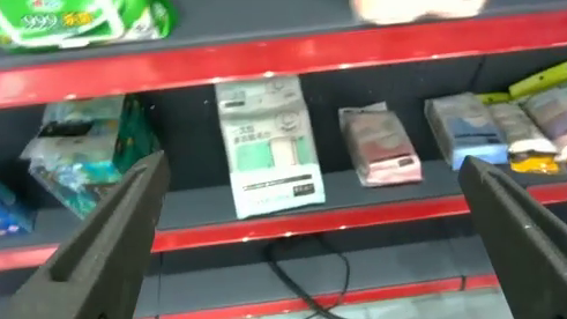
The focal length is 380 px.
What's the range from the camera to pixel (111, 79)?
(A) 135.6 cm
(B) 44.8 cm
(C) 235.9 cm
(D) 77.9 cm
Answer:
B
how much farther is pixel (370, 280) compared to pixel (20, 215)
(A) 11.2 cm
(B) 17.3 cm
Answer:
B
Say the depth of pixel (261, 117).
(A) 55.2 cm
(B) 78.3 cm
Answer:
B
